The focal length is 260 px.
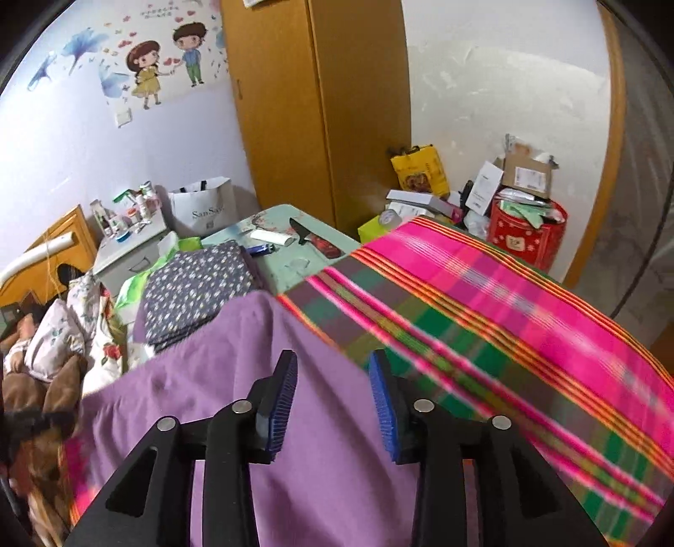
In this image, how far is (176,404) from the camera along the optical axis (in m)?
0.211

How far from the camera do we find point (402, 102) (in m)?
0.979

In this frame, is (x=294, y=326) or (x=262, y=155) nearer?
(x=294, y=326)

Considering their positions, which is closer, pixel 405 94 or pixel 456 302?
pixel 456 302

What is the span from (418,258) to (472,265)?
8.0 cm

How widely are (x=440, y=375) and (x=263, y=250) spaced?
20.18 inches

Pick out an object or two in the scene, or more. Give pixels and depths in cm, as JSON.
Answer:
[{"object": "wardrobe", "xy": [316, 105], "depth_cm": 76.6}, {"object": "purple garment", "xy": [231, 365], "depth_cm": 24.4}, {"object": "red bin", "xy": [527, 240], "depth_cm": 72.2}, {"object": "pink plaid cloth", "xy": [506, 303], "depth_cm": 27.5}]

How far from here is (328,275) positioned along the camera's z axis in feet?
1.129

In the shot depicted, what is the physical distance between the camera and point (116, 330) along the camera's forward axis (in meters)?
0.461

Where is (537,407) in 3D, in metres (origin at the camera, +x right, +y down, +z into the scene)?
(0.195, 0.115, 0.176)

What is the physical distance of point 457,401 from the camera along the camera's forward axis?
0.202 metres

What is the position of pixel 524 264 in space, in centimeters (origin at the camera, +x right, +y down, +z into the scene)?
(28.8, -3.8, 32.2)

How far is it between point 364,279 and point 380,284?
23 millimetres

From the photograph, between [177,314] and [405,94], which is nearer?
[177,314]

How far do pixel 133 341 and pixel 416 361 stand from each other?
520 millimetres

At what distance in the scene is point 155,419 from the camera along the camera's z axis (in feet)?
0.639

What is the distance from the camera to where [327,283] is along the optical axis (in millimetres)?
333

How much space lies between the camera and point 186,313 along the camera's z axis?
16.34 inches
